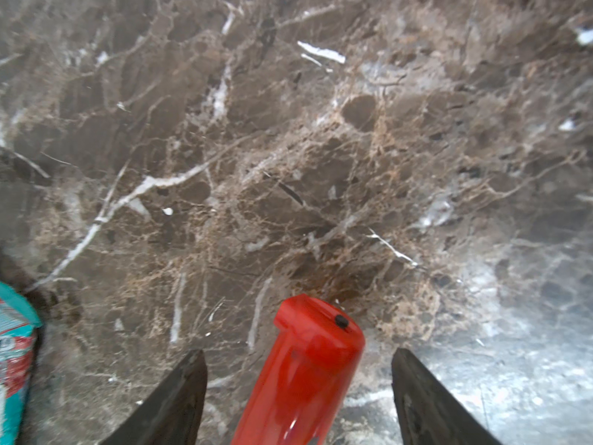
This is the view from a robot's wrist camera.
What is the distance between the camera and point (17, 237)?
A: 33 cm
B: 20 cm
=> B
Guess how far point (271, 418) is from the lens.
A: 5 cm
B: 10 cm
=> B
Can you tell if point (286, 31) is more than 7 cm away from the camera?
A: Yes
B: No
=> A
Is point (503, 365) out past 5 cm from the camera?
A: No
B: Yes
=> B
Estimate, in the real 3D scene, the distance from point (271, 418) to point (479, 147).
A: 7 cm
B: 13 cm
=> B
